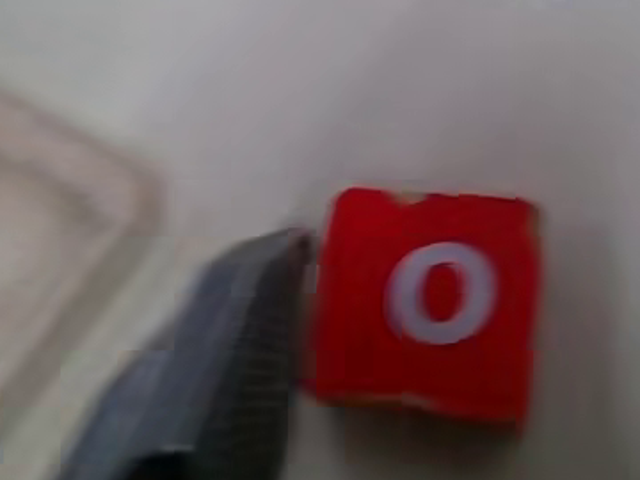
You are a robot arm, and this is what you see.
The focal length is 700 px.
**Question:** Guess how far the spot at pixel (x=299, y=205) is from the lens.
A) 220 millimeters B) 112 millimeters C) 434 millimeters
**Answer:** B

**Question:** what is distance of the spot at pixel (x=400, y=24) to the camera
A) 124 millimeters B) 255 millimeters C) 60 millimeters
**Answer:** A

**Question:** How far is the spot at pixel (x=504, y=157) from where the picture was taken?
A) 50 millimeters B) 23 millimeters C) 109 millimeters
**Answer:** C

